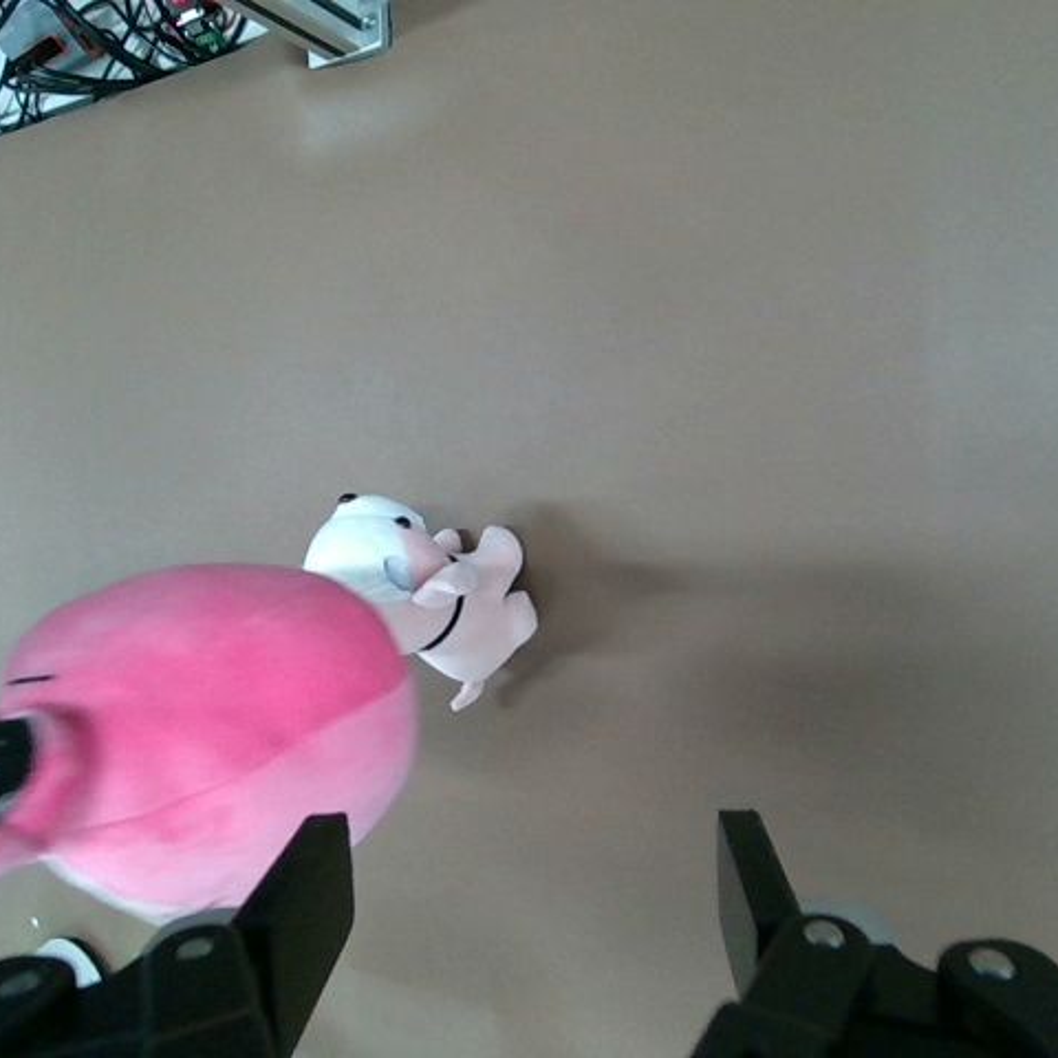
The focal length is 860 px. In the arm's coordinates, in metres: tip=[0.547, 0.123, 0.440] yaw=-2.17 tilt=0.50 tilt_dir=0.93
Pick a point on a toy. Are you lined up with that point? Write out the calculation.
Toy: at (444, 596)
Going straight down, the gripper lands at: (891, 560)
Error right in the picture: about -0.261 m
Error up in the picture: about -0.021 m
Picture right, in the arm's axes = (cos(yaw), sin(yaw)) = (cos(-2.17), sin(-2.17)) = (-0.564, -0.826)
Picture up, in the arm's axes = (-sin(yaw), cos(yaw)) = (0.826, -0.564)
Move = error right * picture right + error up * picture up = -0.261 * (-0.564, -0.826) + (-0.021) * (0.826, -0.564) = (0.130, 0.227) m
Target = tip + move = (0.547, 0.123) + (0.130, 0.227) = (0.677, 0.350) m
Distance to move = sqrt(0.130^2 + 0.227^2) = 0.262 m
Lined up (within 0.02 m)? 0.262 >= 0.02, so no
